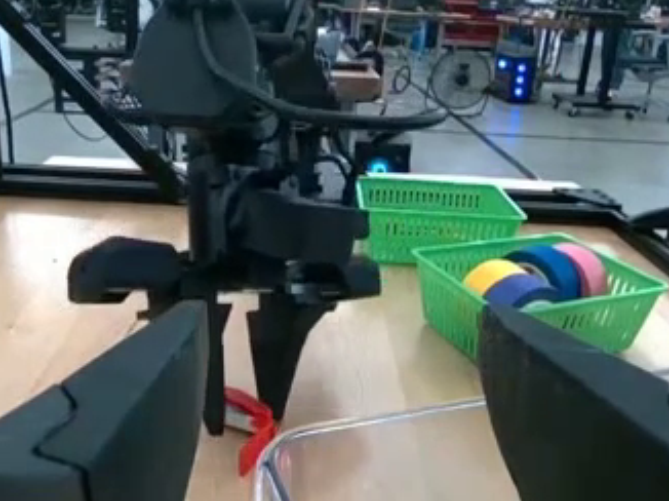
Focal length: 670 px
How far apart are the fingertips and the green bin located at (536, 280)? Use millimeters.
Answer:
387 mm
